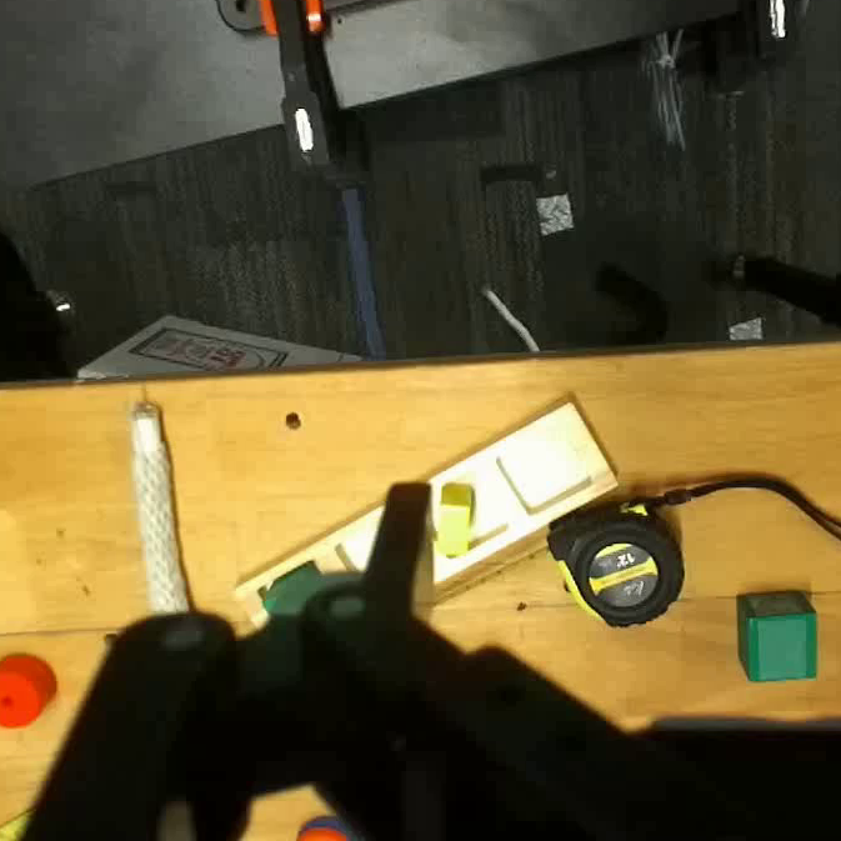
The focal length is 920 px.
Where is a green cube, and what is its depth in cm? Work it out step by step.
Pixel: (775, 614)
Edges: (775, 593), (780, 680)
Span in pixels = √((780 − 775)² + (680 − 593)²) = 87 px
True span ≈ 4.6 cm
Depth = focal length × true span / span in pixels = 920 × 4.6 / 87 = 48.6 cm
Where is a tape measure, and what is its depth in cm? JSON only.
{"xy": [614, 542], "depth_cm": 46.7}
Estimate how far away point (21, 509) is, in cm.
50.5
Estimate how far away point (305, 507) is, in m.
0.501
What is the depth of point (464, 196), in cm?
132.7
